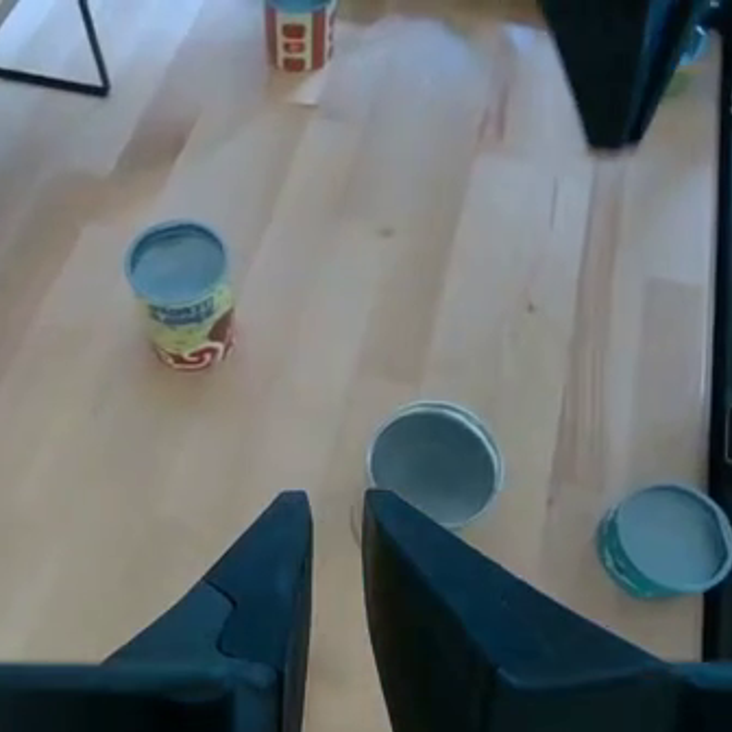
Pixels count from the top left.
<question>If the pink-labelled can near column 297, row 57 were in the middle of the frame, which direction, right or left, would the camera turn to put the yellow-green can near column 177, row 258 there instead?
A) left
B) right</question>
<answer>A</answer>
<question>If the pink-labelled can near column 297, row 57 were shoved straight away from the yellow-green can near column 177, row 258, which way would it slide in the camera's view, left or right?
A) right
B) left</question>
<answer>A</answer>
